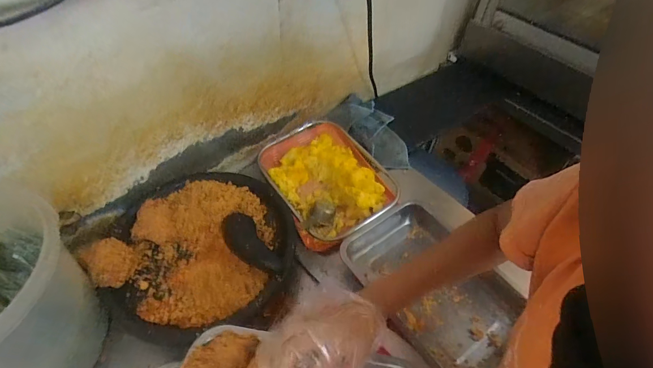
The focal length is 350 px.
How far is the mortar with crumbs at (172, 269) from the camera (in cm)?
62.7
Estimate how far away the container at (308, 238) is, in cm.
76.8
